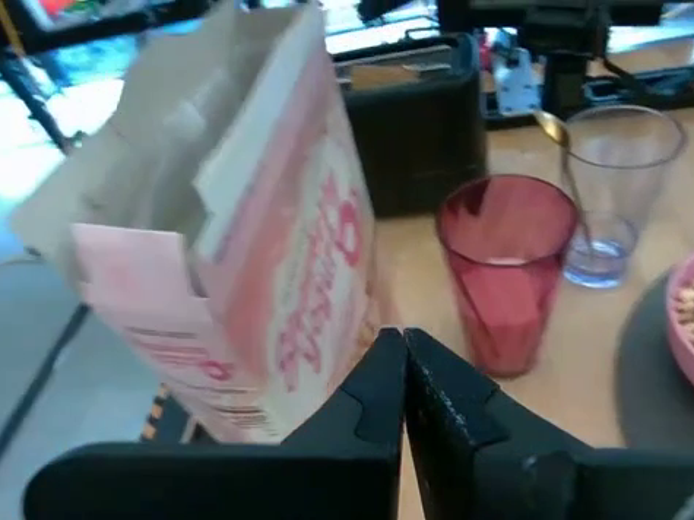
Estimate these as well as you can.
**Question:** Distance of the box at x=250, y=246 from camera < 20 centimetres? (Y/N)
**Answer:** Y

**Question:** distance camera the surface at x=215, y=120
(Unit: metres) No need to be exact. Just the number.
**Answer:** 0.23

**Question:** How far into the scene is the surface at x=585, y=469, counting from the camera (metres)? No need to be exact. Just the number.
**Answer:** 0.04

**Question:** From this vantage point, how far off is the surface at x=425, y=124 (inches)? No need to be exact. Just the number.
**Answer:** 19

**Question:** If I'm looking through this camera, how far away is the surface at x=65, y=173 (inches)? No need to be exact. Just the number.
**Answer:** 6

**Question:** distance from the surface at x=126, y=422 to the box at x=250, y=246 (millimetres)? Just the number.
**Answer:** 1576

